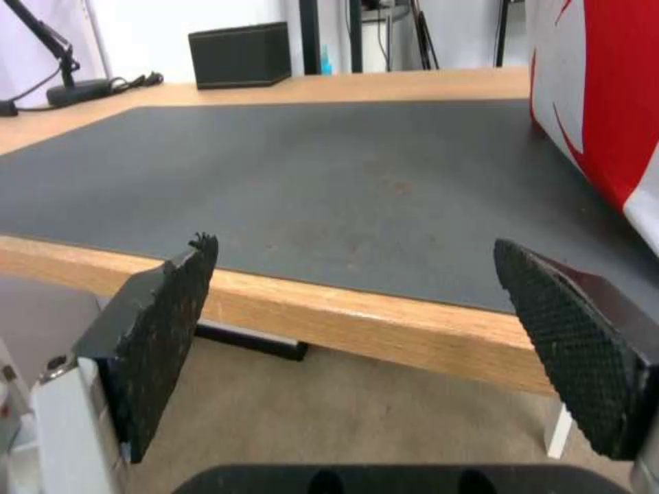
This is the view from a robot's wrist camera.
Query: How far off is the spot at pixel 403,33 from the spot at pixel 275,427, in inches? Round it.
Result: It's about 85 inches.
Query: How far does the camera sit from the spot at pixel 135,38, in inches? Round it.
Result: That's 39 inches.
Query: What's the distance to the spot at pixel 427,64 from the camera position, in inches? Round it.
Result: Somewhere near 108 inches.
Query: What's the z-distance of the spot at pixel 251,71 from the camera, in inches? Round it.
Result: 30 inches from the camera.
